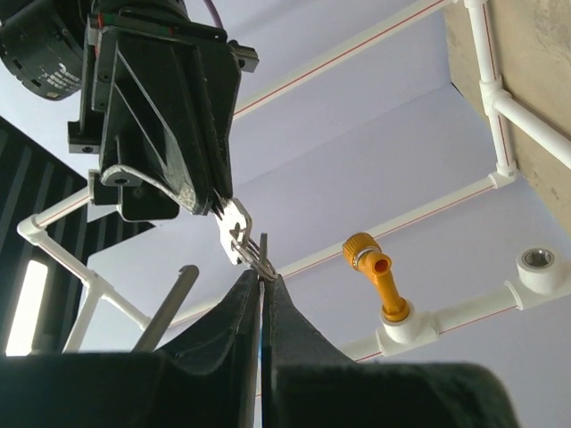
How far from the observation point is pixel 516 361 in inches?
25.38

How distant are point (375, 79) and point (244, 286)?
0.89 meters

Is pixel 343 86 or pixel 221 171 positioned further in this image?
pixel 343 86

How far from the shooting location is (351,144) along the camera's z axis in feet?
3.28

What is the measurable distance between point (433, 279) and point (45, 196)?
234.5 centimetres

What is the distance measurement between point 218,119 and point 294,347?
0.331ft

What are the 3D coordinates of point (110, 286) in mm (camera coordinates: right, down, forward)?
(-366, 152, 795)

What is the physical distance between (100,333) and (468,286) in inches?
37.48

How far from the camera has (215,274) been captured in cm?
99.8

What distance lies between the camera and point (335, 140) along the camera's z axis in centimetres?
103.1

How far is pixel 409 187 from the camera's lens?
87.4 cm

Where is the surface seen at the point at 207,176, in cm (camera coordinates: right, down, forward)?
(-2.7, -1.3, 13.3)

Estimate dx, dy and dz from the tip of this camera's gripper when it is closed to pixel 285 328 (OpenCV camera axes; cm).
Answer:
(0.9, 0.1, -6.0)

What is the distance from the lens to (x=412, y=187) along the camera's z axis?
2.859 ft

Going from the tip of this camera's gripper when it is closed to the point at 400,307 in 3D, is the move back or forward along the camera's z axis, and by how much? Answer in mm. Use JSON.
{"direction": "forward", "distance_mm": 245}

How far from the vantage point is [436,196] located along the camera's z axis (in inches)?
33.00

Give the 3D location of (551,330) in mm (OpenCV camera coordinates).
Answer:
(452, 198, 644)

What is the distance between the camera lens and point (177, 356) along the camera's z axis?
0.230ft

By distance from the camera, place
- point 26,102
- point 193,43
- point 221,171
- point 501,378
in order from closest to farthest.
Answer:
point 221,171 < point 193,43 < point 501,378 < point 26,102

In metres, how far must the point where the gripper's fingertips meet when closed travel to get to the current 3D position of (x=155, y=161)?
0.08

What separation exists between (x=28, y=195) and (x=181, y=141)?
2.52m

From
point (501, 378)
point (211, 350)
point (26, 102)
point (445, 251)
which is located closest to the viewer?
point (211, 350)

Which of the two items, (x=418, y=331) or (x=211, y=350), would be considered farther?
(x=418, y=331)

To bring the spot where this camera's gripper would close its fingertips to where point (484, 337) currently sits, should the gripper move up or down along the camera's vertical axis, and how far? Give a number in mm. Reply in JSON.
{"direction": "down", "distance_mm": 195}

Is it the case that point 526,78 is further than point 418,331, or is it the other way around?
point 526,78

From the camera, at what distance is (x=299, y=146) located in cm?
104.0

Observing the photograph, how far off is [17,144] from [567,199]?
2700 millimetres
